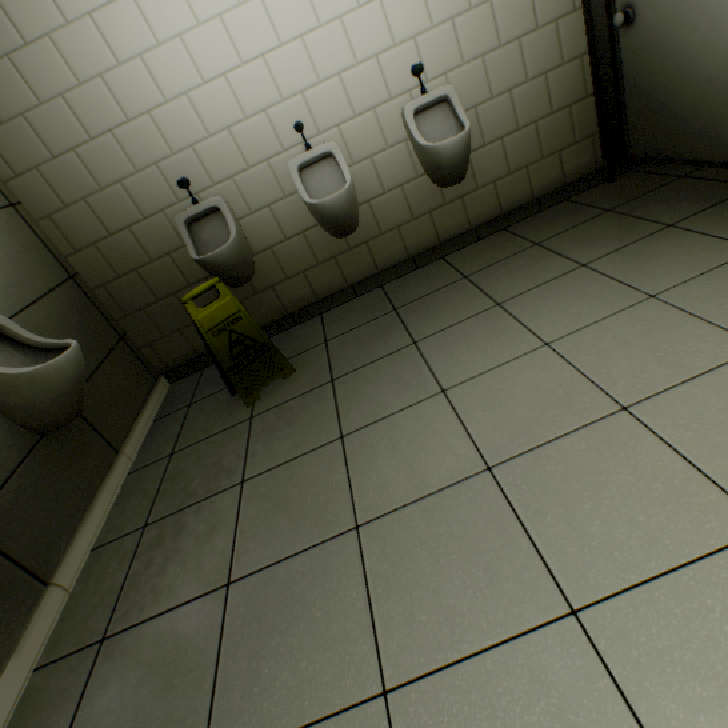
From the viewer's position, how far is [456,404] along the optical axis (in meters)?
1.80

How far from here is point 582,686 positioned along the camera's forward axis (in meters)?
0.93

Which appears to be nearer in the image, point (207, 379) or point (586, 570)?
point (586, 570)

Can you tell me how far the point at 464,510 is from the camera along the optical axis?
1.39 metres

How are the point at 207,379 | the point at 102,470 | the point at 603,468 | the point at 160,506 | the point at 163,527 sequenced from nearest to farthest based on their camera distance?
the point at 603,468
the point at 163,527
the point at 160,506
the point at 102,470
the point at 207,379

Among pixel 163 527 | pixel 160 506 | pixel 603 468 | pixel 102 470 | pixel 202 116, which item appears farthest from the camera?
pixel 202 116

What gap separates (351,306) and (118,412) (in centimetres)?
165

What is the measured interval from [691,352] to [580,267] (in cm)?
90

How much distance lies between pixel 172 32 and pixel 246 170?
77 cm

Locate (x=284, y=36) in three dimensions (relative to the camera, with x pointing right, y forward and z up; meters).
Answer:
(-0.46, 2.40, 1.89)

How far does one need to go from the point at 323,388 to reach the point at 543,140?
2.29 m

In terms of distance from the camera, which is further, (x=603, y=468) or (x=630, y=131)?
(x=630, y=131)

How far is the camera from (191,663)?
1.36 metres

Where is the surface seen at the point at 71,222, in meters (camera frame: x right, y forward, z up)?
(-1.85, 2.70, 0.90)

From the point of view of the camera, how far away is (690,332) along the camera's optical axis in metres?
1.58

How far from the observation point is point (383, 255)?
3098mm

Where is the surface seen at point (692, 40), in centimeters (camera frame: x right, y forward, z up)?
(159, 197, 156)

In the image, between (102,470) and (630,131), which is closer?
(102,470)

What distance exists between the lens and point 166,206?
108 inches

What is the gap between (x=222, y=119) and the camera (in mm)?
2549

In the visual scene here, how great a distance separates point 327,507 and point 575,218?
2446 mm

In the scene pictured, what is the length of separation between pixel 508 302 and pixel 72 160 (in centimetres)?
269

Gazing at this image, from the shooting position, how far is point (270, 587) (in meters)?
1.46
